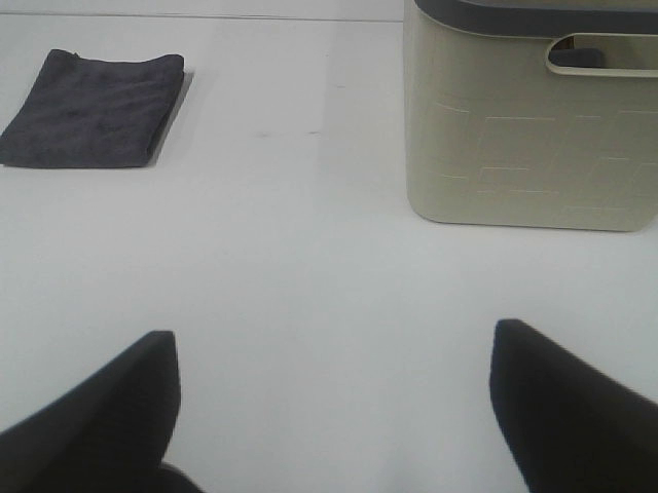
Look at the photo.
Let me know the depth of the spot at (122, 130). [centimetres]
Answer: Approximately 52.1 centimetres.
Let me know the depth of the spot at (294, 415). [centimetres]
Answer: Approximately 35.7 centimetres.
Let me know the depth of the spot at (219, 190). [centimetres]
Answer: Approximately 49.0 centimetres.
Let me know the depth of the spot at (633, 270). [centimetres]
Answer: Approximately 42.7 centimetres.
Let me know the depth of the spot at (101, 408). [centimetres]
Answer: Approximately 8.4 centimetres.
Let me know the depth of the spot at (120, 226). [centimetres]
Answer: Approximately 46.4 centimetres.
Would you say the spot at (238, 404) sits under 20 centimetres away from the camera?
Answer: No.
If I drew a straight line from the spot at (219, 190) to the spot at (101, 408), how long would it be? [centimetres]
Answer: Approximately 41.7 centimetres.
